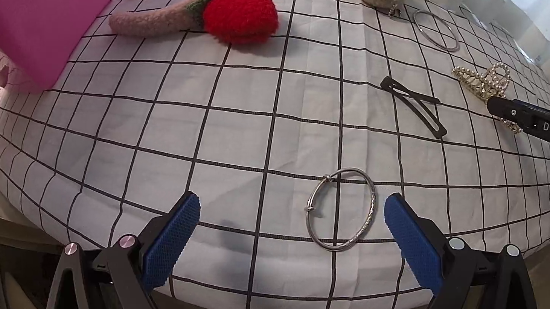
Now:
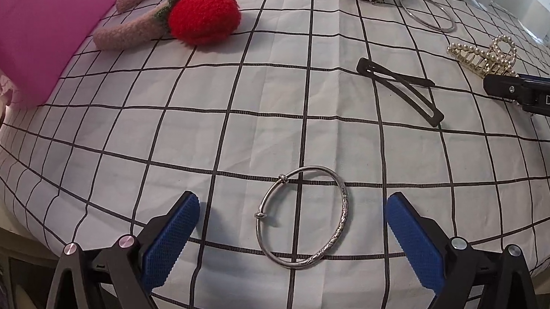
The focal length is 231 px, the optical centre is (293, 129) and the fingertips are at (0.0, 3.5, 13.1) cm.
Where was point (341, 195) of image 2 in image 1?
[370, 192]
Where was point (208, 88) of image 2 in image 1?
[251, 91]
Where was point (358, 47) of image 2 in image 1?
[380, 62]
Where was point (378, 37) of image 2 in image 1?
[396, 53]
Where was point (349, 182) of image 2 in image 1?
[376, 182]
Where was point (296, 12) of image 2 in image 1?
[325, 20]
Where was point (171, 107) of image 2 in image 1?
[214, 107]
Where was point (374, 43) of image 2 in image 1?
[392, 59]
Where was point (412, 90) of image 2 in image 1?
[422, 106]
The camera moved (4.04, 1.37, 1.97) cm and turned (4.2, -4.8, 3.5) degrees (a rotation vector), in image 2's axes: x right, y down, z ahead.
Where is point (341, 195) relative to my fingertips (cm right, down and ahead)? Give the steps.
Match in image 1: (370, 192)
Lens distortion: too large to triangulate
Depth by eye ≈ 11.7 cm
Right of the camera ≈ 2.5 cm
Down from the camera ≈ 3.5 cm
Offset = (right, down, depth) - fingertips = (2.5, 3.5, 11.7) - (0.0, 3.5, 13.1) = (2.5, 0.0, -1.4) cm
Would closing now pinch that exact spot? maybe
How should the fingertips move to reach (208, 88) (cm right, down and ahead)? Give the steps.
Match in image 1: (251, 91)
Lens distortion: small
With the camera's turn undone = (251, 91) rotated by (-4.2, 4.8, -3.5) degrees = (269, 111)
Disparity in x = 269 - 208 = 61 px
Pixels from centre = 269 - 293 = -24 px
Depth = (focal length * move right - pixels from centre * move ahead) / disparity = (231 * 4.04 - (-24) * 1.97) / 61 = (933.24 - (-47.28)) / 61 = 980.52 / 61 = 16.1 cm
Right of the camera ≈ -6.3 cm
Down from the camera ≈ -3.0 cm
Offset = (right, down, depth) - fingertips = (-6.3, -3.0, 16.1) - (0.0, 3.5, 13.1) = (-6.3, -6.5, 3.0) cm
Would closing now pinch that exact spot? no
